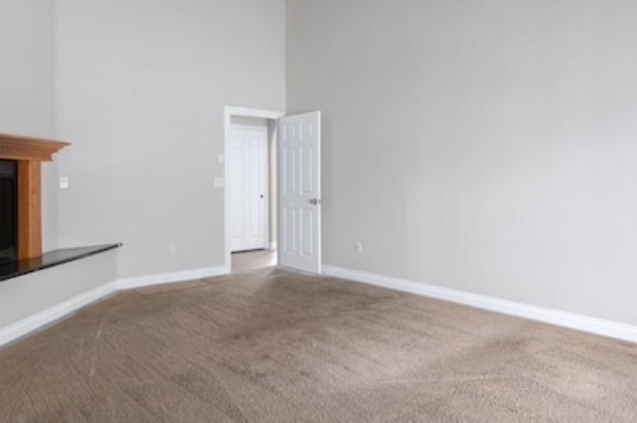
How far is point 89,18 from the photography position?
4.59 m

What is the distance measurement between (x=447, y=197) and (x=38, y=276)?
3756 millimetres

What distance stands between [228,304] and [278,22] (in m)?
3.67

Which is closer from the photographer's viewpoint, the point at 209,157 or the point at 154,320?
the point at 154,320

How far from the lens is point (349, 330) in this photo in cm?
399

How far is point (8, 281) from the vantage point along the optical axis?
3.63 meters

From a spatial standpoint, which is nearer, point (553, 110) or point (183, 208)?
point (553, 110)

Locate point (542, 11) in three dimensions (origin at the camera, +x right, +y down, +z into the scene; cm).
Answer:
(195, -174, 409)

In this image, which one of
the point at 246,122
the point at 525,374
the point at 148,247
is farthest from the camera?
the point at 246,122

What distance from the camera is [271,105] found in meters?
6.18

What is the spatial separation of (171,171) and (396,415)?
3.73 m

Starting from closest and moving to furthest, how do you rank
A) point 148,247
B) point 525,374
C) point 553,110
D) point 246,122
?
point 525,374 → point 553,110 → point 148,247 → point 246,122

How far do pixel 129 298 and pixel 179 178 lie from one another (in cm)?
142

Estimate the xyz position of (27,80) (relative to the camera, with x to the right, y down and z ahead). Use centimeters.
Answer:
(-246, -111, 397)

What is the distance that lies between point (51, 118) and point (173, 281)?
83.9 inches

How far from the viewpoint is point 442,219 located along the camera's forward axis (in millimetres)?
4870

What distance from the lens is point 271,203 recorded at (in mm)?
8115

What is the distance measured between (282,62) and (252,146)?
2007 millimetres

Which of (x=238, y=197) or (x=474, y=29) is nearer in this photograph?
(x=474, y=29)

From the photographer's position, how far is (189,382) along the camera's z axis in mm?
3003

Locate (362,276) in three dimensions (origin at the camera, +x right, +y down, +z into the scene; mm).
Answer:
(501, 739, 5610)

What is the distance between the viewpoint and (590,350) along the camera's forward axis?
360 centimetres

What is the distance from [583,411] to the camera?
8.92 feet
